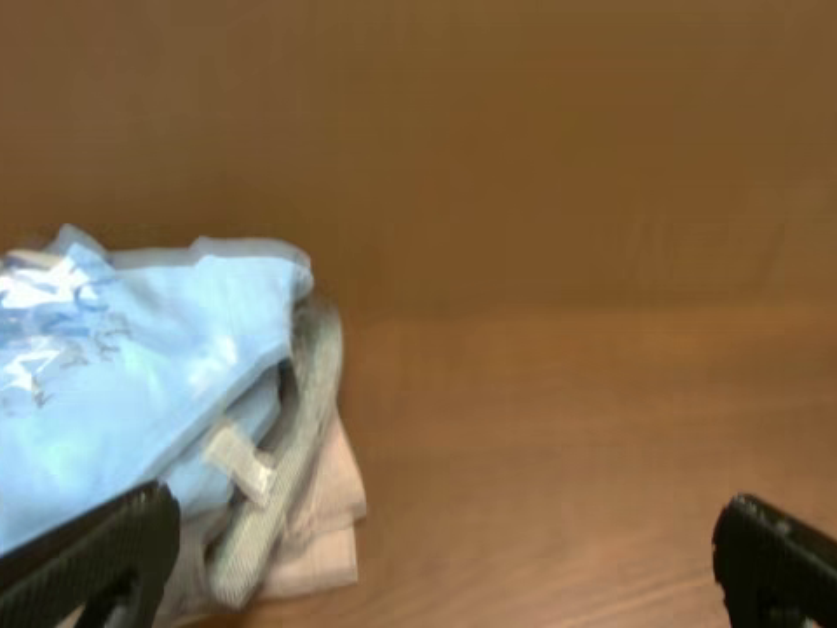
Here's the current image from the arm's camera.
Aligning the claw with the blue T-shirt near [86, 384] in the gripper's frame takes 19.2cm to the left and 9.1cm down.
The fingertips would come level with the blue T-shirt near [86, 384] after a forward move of 17.9cm.
